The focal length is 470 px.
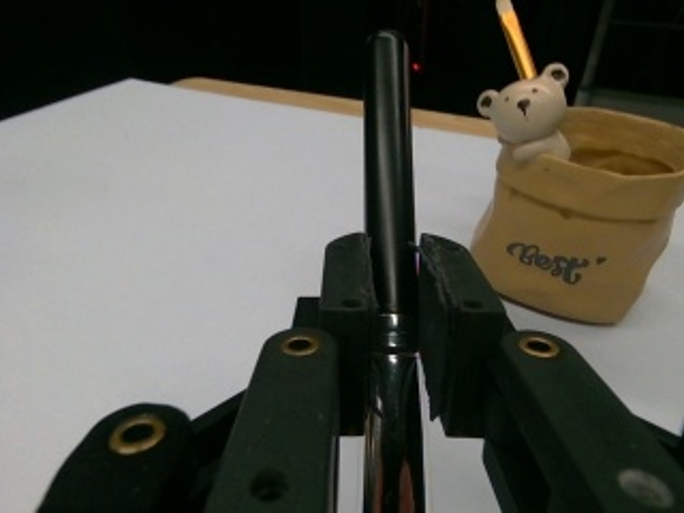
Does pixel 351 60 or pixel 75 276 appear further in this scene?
pixel 351 60

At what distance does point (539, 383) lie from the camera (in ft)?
0.197

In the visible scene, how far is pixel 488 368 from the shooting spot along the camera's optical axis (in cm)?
7.3

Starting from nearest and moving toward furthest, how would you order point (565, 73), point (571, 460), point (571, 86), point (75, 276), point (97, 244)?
point (571, 460)
point (565, 73)
point (75, 276)
point (97, 244)
point (571, 86)

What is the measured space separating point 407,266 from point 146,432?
5.4 centimetres

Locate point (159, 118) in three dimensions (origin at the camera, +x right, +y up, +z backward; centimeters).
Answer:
(-18.4, 13.9, -47.1)

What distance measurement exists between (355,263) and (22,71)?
1.327m

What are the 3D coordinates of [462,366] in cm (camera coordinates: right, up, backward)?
(1.9, -1.8, -7.3)

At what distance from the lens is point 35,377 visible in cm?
20.6

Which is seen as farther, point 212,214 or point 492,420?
point 212,214

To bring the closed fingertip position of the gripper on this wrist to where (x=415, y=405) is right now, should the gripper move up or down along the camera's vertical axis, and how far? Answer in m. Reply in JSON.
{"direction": "down", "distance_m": 0.021}

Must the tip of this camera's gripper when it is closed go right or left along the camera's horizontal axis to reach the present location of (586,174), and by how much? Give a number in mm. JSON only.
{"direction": "right", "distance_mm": 81}

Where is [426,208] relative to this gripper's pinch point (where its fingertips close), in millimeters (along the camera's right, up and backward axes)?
(45, 38, -194)

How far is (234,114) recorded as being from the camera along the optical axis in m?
0.475

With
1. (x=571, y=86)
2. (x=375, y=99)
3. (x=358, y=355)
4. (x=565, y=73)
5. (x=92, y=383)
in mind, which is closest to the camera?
(x=358, y=355)

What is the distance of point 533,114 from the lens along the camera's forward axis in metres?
0.173

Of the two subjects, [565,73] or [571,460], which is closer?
[571,460]

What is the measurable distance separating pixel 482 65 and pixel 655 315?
64.12 inches

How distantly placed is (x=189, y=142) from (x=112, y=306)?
22.1 cm

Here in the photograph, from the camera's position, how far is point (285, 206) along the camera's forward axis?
31.8cm

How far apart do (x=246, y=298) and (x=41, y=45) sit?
3.996 feet

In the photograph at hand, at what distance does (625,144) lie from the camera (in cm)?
21.4

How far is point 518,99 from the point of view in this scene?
175mm

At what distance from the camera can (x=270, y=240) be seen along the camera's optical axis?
0.285 meters

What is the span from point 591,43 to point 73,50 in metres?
1.452

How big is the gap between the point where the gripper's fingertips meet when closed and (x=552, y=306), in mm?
129

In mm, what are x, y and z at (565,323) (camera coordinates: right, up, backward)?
(103, -31, -212)
